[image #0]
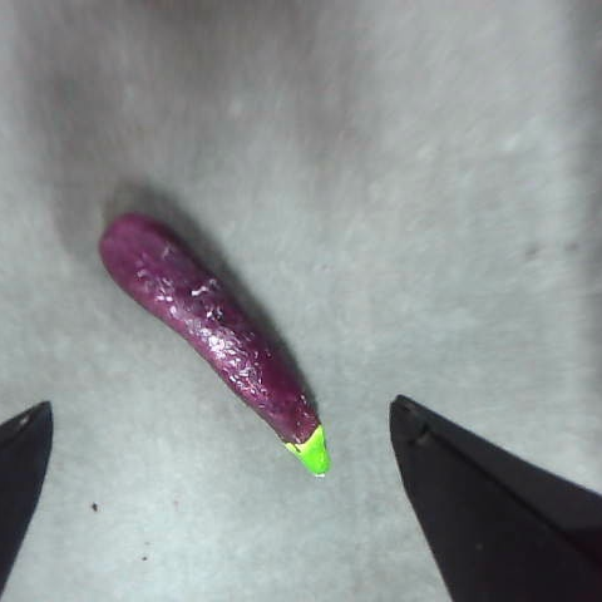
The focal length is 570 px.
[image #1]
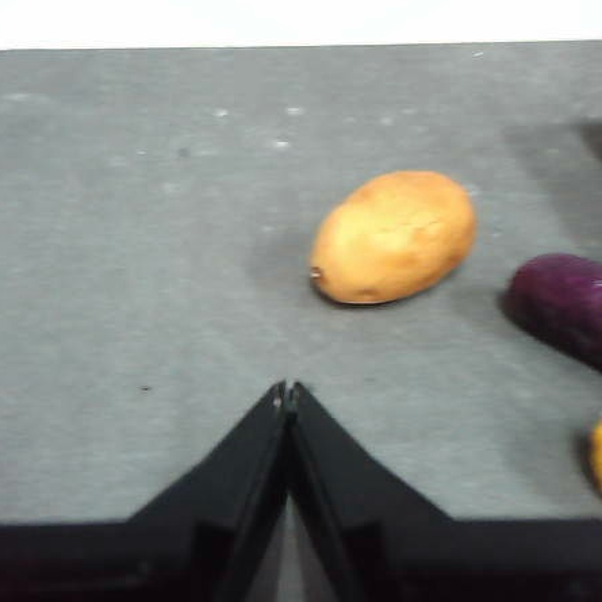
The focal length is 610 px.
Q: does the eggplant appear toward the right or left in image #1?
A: right
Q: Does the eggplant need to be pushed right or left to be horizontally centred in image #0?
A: right
